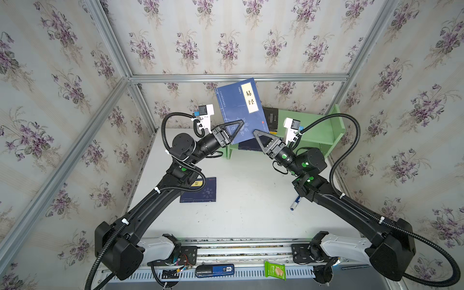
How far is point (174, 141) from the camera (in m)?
0.479
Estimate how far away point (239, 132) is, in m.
0.567
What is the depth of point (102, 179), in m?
0.786
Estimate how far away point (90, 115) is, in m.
0.726
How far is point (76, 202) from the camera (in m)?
0.652
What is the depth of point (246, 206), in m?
0.886
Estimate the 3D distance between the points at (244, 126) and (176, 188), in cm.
27.5
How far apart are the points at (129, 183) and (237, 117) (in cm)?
78.3
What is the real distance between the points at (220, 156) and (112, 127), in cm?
61.5
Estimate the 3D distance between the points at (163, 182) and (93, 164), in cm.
46.4
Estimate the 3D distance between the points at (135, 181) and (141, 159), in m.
0.154
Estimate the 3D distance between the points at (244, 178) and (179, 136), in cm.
57.9
